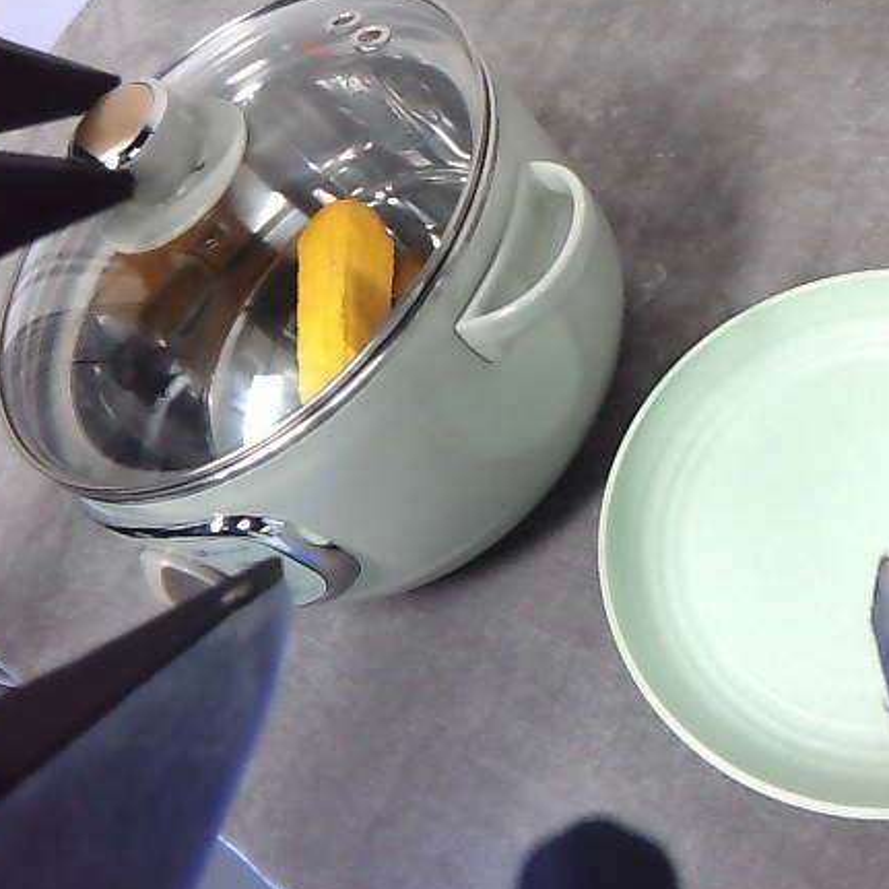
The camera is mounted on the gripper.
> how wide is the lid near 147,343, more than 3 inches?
Yes.
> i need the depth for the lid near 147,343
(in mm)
448 millimeters.
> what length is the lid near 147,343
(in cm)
23.1 centimeters.
